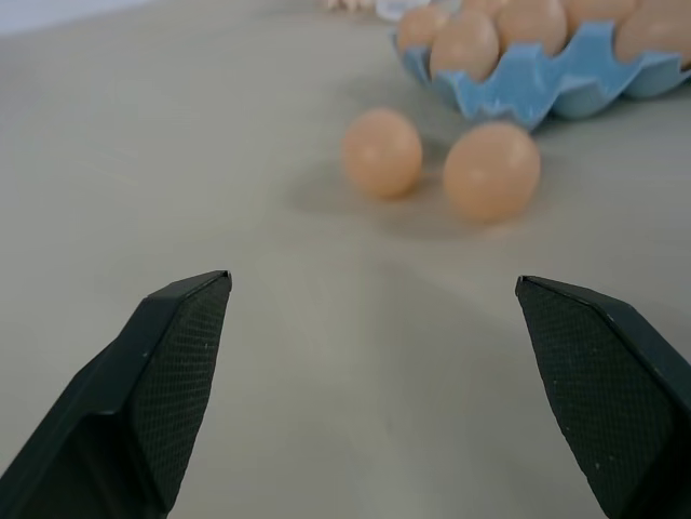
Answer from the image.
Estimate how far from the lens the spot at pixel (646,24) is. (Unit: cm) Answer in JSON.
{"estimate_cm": 22.9}
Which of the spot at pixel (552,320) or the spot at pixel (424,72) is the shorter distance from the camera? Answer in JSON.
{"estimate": "spot at pixel (552,320)"}
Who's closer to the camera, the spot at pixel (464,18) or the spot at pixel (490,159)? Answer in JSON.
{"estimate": "spot at pixel (490,159)"}
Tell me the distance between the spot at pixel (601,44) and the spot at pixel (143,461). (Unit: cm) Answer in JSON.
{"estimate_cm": 28.6}
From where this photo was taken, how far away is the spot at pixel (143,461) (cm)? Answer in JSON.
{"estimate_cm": 6.1}
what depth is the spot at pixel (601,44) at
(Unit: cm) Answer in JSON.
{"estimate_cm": 23.3}
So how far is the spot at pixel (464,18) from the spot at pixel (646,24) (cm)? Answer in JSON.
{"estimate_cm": 9.6}
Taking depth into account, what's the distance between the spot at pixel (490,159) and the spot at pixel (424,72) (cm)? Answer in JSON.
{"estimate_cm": 11.9}
